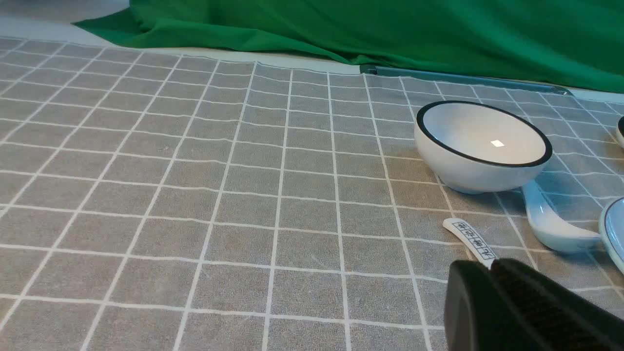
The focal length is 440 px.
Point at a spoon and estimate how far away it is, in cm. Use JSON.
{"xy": [551, 224], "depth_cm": 34.8}
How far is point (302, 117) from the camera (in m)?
0.470
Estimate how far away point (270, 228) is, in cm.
32.3
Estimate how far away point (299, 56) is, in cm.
61.3
